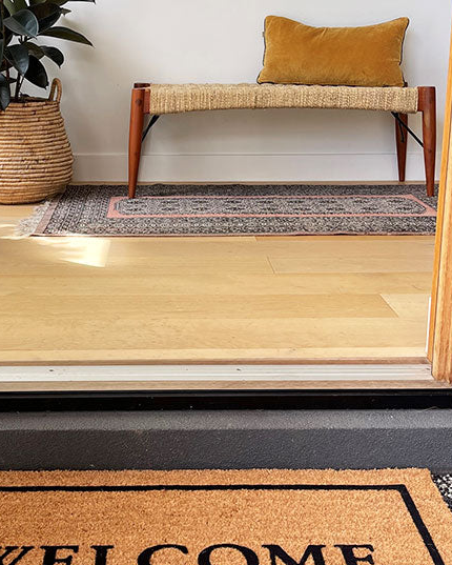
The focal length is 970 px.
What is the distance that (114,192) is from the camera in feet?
12.8

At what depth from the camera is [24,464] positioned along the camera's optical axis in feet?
5.38

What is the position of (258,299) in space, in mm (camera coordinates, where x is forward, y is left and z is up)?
(2382, -78, -41)

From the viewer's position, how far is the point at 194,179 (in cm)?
418

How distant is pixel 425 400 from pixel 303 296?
28.9 inches

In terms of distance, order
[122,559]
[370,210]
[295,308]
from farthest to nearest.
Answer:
[370,210]
[295,308]
[122,559]

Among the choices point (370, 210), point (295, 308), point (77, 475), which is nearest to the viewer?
point (77, 475)

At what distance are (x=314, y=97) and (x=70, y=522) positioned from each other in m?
2.56

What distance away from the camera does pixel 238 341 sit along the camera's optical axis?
6.65ft

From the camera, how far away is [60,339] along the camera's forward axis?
2033mm

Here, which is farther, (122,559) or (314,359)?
(314,359)

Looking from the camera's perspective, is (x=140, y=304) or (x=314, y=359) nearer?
(x=314, y=359)

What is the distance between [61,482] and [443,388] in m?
0.68

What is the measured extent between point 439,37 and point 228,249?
176cm

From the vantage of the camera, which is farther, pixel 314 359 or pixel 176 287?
pixel 176 287

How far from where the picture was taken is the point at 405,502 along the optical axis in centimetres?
157

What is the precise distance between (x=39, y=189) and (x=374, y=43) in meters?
1.45

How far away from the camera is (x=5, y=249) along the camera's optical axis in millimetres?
2884

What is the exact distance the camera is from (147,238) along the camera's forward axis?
3.09 meters

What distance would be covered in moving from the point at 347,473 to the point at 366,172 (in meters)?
2.71

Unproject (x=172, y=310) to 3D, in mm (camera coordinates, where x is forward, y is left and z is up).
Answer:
(2260, 124, -66)

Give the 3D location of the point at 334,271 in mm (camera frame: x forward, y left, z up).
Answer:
(2675, -295, 28)

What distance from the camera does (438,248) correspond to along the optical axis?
175cm
